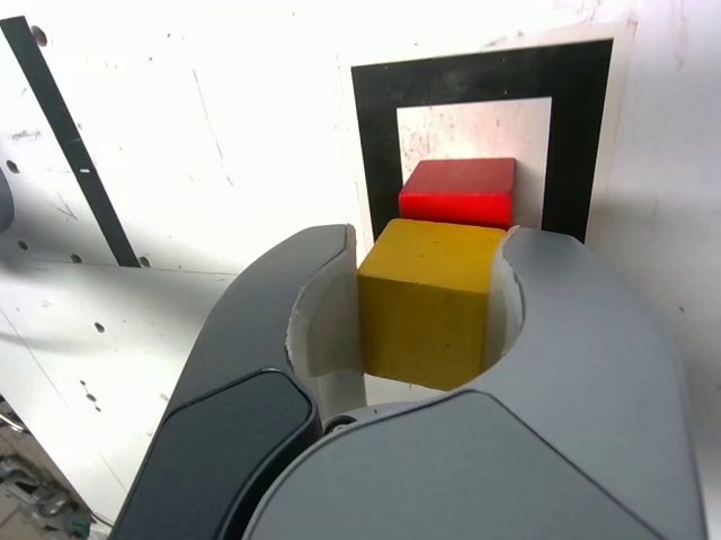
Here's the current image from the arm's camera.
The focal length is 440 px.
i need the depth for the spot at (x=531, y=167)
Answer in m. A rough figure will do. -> 0.18 metres.
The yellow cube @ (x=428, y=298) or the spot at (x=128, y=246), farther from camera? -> The spot at (x=128, y=246).
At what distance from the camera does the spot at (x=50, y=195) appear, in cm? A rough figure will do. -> 29 centimetres.
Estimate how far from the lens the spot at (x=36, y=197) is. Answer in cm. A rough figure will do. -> 29 centimetres.
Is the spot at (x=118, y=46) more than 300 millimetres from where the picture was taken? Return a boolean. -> False
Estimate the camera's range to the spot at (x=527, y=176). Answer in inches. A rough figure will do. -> 7 inches.
